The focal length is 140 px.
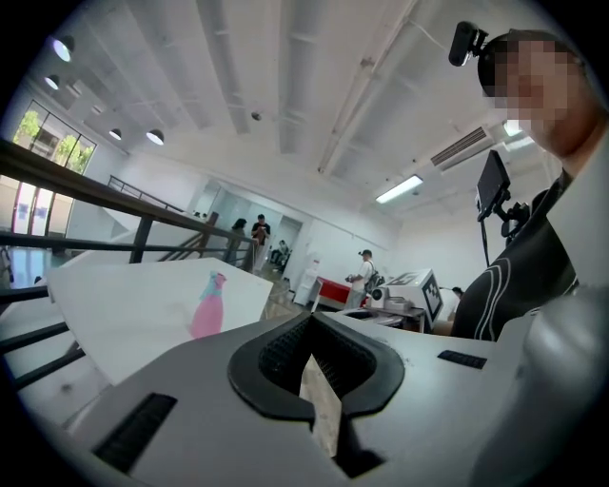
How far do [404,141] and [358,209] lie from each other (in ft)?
8.489

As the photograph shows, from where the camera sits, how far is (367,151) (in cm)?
302.3

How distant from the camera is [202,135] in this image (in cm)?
401.0

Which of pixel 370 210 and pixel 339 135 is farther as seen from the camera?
pixel 370 210

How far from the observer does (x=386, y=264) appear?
4.617 m

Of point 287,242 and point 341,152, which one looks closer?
point 341,152

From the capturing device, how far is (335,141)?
9.771ft

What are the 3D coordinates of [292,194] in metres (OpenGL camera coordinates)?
(-0.456, 1.516, -4.403)

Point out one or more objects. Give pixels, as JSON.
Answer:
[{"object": "spray bottle", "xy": [207, 305]}]

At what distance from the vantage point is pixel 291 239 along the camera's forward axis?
8680 mm

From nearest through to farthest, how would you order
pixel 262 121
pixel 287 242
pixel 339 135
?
pixel 339 135 < pixel 262 121 < pixel 287 242

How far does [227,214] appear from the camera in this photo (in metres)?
6.201

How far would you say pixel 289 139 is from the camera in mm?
3700

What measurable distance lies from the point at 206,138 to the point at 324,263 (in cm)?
633.3

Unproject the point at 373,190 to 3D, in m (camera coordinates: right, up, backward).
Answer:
(2.176, 1.693, -4.315)

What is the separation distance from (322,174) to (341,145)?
5.014 feet

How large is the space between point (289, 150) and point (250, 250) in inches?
135.44

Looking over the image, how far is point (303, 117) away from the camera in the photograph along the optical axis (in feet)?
9.214
